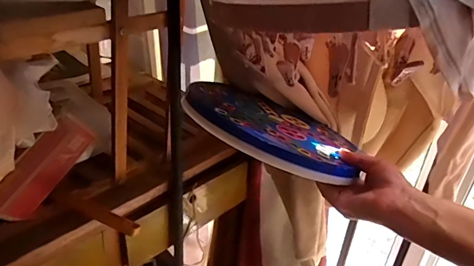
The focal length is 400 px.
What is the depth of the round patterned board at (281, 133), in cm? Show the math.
Endpoints: (182, 100), (361, 171)
Actual span ≈ 26.5 cm
Span in the image = √((361 - 182)² + (171 - 100)²) = 193 px
Depth = focal length × actual span / span in the image = 400 × 26.5 / 193 = 54.9 cm
